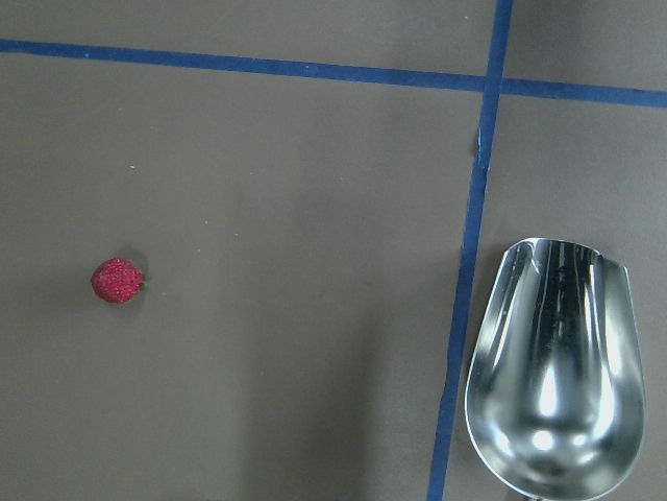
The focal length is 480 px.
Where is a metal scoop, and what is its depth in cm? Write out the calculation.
Location: (554, 390)
Edge pixels: (473, 358), (642, 384)
Span in the image = √((642 − 473)² + (384 − 358)²) = 171 px
Actual span ≈ 9.7 cm
Distance = focal length × actual span ÷ span in the image = 480 × 9.7 ÷ 171 = 27.2 cm
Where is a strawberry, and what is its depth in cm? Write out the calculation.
Location: (117, 281)
Edge pixels: (100, 297), (133, 264)
Span in the image = √((133 − 100)² + (297 − 264)²) = 47 px
Actual span ≈ 3.0 cm
Distance = focal length × actual span ÷ span in the image = 480 × 3.0 ÷ 47 = 30.6 cm
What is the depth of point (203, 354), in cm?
33.8
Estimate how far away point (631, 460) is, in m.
0.277
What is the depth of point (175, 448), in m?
0.341
